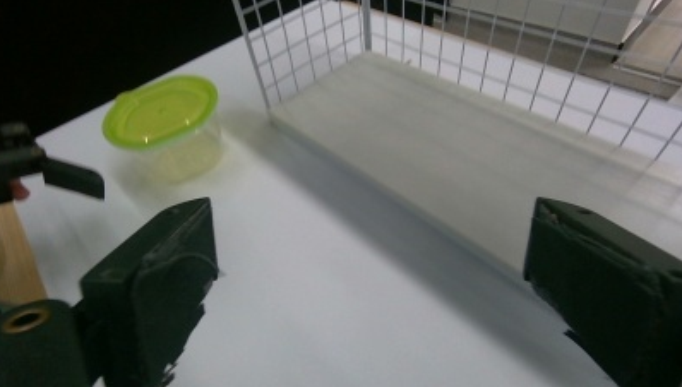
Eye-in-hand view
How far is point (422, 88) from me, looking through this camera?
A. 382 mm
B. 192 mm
A
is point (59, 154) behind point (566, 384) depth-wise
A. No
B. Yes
B
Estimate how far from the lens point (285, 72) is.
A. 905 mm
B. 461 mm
B
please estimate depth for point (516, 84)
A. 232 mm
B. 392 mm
B
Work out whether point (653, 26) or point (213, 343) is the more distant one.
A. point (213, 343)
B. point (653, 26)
B
